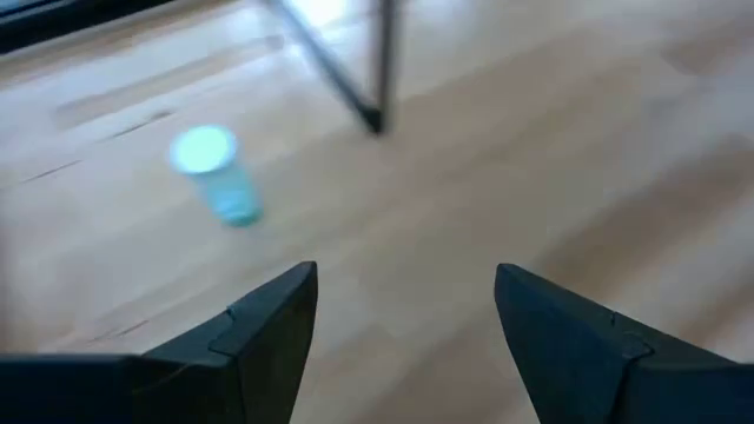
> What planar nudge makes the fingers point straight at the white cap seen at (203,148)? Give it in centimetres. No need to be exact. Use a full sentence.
Before approaching the white cap seen at (203,148), the arm must first move 9 centimeters to the left and 2 centimeters up.
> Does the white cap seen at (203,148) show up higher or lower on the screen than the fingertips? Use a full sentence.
In the image, the white cap seen at (203,148) appears higher than the fingertips.
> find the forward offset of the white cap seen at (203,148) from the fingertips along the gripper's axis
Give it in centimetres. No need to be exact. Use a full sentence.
Only counting the approach direction, the white cap seen at (203,148) is forward of the fingertip plane by 8 centimeters.
